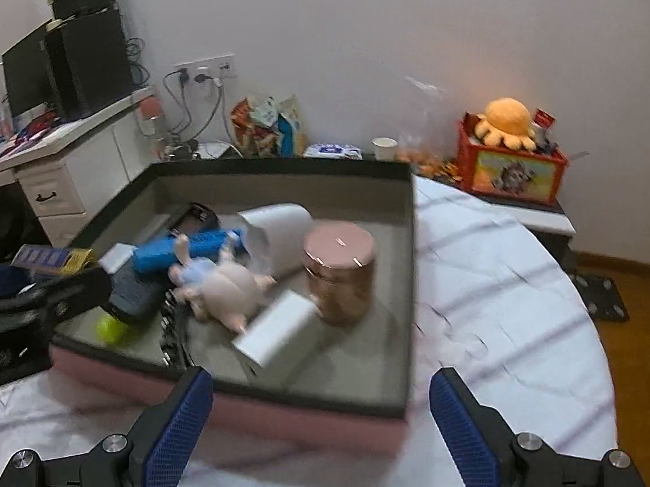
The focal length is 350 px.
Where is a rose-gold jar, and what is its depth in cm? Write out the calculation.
Location: (340, 250)
Opposite edges: (340, 222), (340, 325)
Span in the image = 325 − 222 = 103 px
Physical span ≈ 6.9 cm
Depth = focal length × physical span / span in the image = 350 × 6.9 / 103 = 23.4 cm
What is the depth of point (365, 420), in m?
0.145
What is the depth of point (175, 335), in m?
0.223
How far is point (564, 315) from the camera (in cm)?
22.7
